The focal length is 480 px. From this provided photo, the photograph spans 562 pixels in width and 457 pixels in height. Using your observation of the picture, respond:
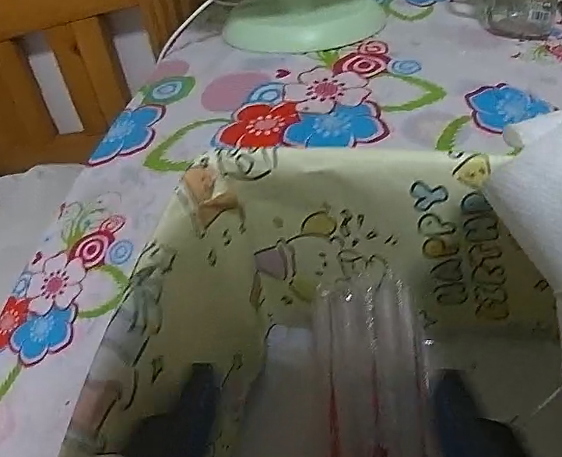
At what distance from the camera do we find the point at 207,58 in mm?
450

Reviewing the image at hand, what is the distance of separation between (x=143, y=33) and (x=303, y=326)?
56.2 centimetres

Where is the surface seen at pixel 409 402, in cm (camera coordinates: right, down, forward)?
(4.2, 5.7, 14.7)

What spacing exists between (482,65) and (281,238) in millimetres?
318

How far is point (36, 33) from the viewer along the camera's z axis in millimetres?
616

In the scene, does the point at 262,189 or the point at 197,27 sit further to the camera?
the point at 197,27

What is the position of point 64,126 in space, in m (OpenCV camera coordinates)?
(-0.368, -0.174, 0.744)

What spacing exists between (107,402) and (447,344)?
136 mm

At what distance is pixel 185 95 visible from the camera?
15.75 inches

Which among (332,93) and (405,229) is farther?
(332,93)

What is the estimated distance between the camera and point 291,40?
0.43 meters

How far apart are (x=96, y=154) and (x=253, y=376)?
0.25 m

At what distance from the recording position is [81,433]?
0.09 m

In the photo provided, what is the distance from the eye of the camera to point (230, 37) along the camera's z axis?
46.6 centimetres

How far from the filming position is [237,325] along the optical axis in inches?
6.64

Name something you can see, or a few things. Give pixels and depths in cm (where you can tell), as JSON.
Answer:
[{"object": "yellow bin", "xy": [284, 214], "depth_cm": 16.1}, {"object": "clear bags", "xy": [370, 408]}]

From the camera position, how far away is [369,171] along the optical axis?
0.14m

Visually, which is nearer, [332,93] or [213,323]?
[213,323]
